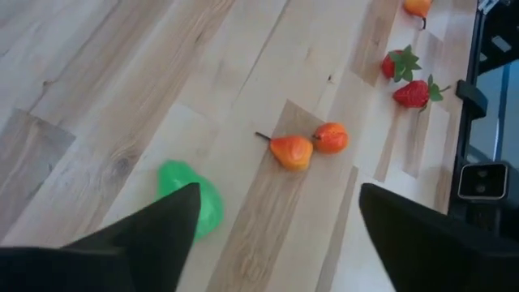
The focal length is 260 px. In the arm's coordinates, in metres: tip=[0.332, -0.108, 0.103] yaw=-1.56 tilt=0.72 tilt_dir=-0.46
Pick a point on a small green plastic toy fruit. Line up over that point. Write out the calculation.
Small green plastic toy fruit: at (211, 206)
Spot straight below the gripper: (223, 208)
Offset right in the image ~ -0.013 m
Offset up in the image ~ 0.000 m
Image right, in the arm's axes = (cos(yaw), sin(yaw)) = (cos(-1.56), sin(-1.56)) = (0.011, -1.000)
Image up, in the arm's axes = (-sin(yaw), cos(yaw)) = (1.000, 0.011)
Move = offset right * image right + offset up * image up = -0.013 * (0.011, -1.000) + 0.000 * (1.000, 0.011) = (0.000, 0.013) m
New position = tip + move = (0.332, -0.108) + (0.000, 0.013) = (0.332, -0.095) m
Distance to move = sqrt(0.000**2 + 0.013**2) = 0.013 m
Already lined up (within 0.02 m)? 0.013 < 0.02, so yes
